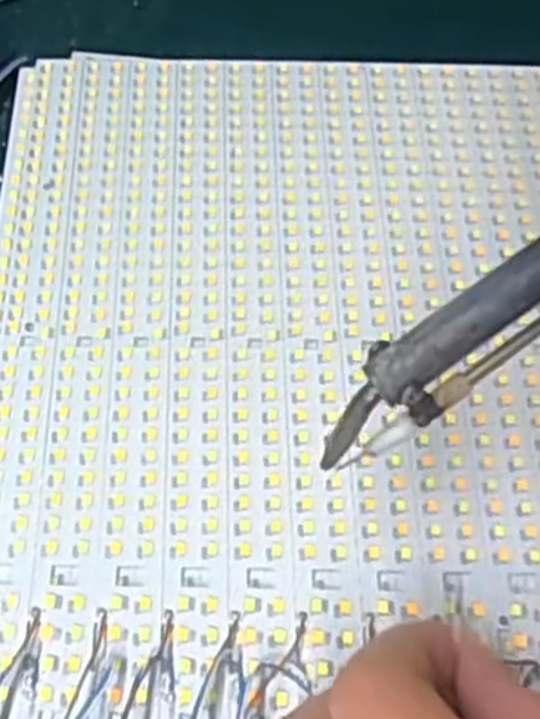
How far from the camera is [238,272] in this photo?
0.977 ft

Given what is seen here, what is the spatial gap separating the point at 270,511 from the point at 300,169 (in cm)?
12.3

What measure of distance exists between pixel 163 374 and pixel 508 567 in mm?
113

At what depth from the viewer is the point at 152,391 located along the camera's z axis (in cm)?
27.8

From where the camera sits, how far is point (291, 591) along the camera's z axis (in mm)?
259

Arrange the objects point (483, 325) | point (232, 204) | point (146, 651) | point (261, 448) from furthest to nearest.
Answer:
point (232, 204), point (261, 448), point (146, 651), point (483, 325)

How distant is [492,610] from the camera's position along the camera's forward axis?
10.33 inches

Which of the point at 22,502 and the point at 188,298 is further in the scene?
the point at 188,298

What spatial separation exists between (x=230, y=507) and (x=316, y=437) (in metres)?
0.034

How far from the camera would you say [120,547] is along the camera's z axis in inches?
10.19

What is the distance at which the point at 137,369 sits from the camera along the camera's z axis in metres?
0.281

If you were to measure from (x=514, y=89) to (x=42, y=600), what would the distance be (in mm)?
245

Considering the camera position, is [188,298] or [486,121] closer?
[188,298]

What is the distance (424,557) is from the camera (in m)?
0.266

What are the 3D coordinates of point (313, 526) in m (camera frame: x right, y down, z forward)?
(0.012, 0.047, 0.266)

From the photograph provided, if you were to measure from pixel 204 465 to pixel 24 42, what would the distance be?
18.7 centimetres

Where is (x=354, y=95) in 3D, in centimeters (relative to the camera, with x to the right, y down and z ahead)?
(3.2, -10.0, 33.3)

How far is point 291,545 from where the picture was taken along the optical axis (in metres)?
0.263

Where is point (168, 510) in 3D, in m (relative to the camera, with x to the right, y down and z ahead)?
(-0.029, 0.043, 0.264)

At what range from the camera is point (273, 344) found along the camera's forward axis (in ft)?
0.946

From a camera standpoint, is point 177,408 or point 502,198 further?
point 502,198

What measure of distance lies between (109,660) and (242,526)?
0.165 ft

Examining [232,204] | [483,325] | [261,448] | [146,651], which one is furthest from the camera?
[232,204]
